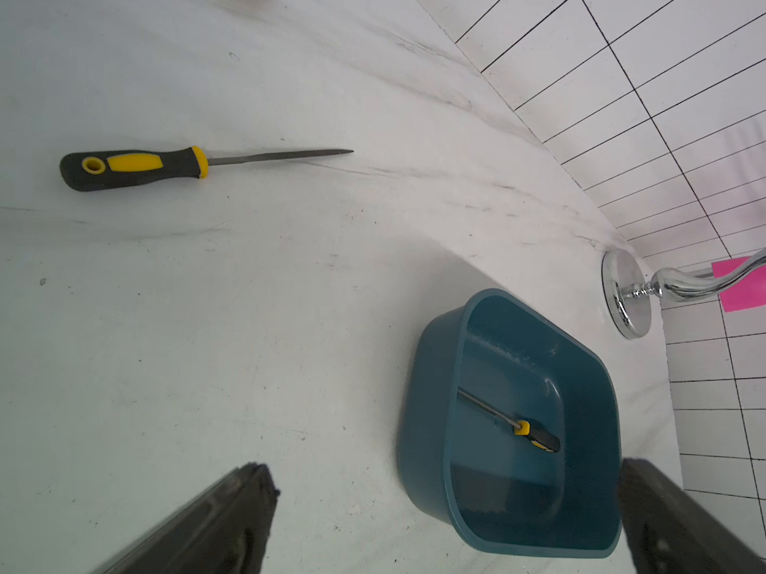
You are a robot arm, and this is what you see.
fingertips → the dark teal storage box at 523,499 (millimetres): 313
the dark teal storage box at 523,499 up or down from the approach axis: down
